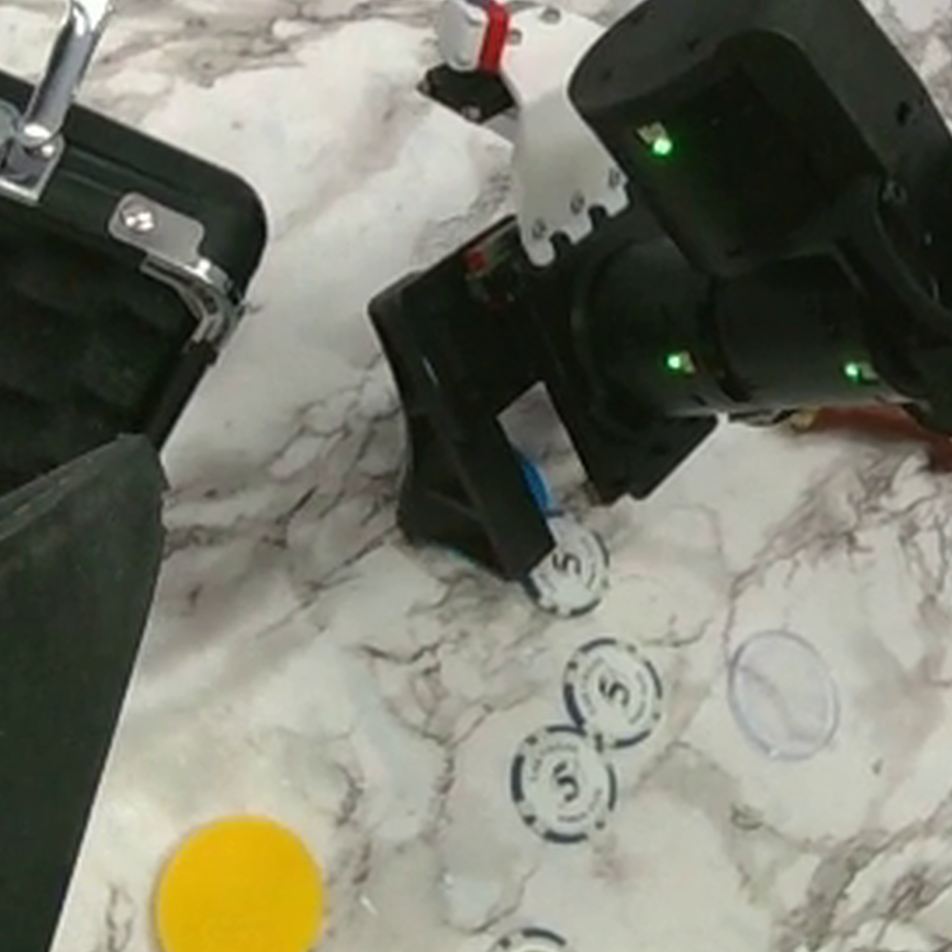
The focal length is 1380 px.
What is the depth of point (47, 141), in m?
0.220
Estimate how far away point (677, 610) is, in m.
0.538
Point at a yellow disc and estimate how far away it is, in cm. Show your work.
Pixel: (239, 883)
Edge pixels: (155, 906), (320, 906)
Size in pixels = 320 − 155 = 165 px
Actual size ≈ 4.8 cm
Depth = focal length × actual size / size in pixels = 1380 × 4.8 / 165 = 40.1 cm
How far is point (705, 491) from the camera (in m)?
0.572
